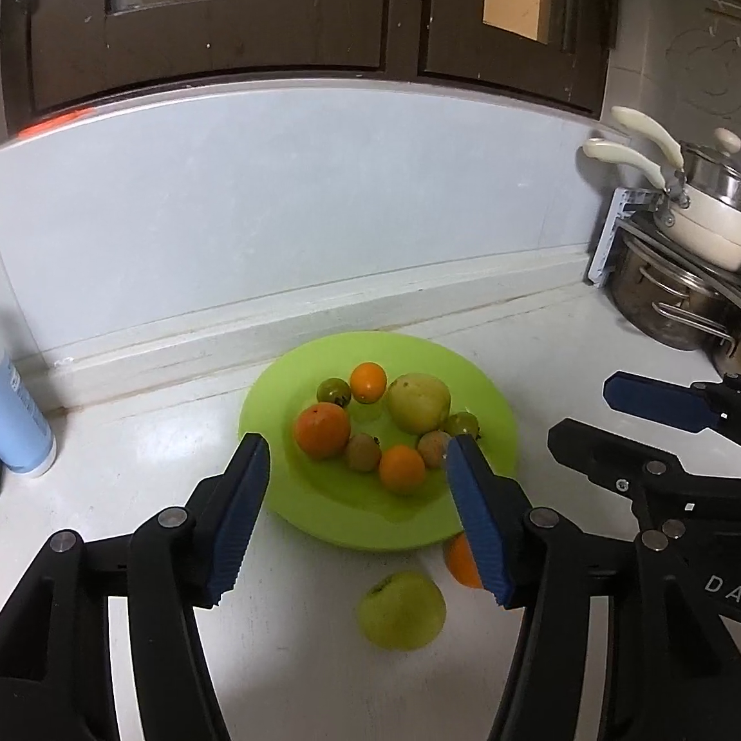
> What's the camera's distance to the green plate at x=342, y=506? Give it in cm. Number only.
25.5
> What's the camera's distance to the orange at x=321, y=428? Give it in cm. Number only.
27.9
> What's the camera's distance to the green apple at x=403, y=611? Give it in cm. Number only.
17.1
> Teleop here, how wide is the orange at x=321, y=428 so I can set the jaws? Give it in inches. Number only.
1.7
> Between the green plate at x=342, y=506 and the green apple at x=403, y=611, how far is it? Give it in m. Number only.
0.095
